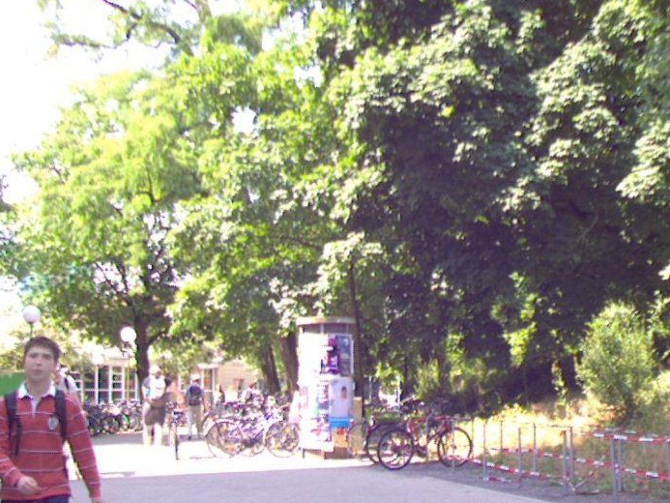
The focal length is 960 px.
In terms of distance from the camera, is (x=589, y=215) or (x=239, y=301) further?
(x=239, y=301)

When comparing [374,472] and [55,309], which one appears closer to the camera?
[374,472]

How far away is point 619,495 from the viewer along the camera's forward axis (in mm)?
10096

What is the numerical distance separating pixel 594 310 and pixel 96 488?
48.5 ft

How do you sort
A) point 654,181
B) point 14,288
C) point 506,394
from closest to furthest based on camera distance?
1. point 654,181
2. point 506,394
3. point 14,288

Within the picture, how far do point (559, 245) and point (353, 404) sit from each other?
187 inches

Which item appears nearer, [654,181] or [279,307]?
[654,181]

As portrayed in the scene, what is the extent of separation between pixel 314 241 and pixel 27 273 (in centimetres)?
2221

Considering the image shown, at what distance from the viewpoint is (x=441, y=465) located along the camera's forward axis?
1581cm

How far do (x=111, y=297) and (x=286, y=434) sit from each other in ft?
102

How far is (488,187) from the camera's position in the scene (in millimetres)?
16985

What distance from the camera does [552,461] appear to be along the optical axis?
14.0 m

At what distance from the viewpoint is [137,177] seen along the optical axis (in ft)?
99.6

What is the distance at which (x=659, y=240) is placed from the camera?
19.5 metres

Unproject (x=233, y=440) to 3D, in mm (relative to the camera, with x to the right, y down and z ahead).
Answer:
(-1899, 3485, 18055)

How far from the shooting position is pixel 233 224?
2104 centimetres

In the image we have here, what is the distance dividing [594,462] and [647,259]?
7.27m

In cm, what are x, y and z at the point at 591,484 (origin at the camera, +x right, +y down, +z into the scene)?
(332, 291, 1210)

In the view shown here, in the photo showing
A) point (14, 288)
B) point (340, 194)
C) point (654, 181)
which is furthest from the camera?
point (14, 288)

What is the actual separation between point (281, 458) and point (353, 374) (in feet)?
7.81

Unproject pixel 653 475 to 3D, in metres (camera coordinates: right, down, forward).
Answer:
(3.72, 2.52, 10.92)

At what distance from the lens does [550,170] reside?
17254 millimetres

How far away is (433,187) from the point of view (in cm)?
1764
